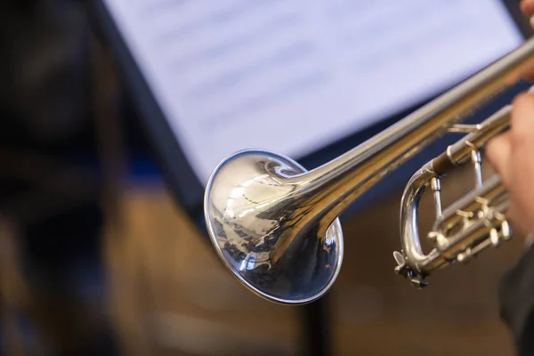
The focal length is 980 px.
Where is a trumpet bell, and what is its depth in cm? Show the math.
Position in the image: (270, 228)
Opposite edges: (227, 158), (316, 297)
Size in the image = √((316 − 227)² + (297 − 158)²) = 165 px
Actual size ≈ 12.0 cm
Depth = focal length × actual size / size in the image = 980 × 12.0 / 165 = 71.3 cm
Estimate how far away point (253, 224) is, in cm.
70.6
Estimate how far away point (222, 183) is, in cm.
71.8
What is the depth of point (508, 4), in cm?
83.8
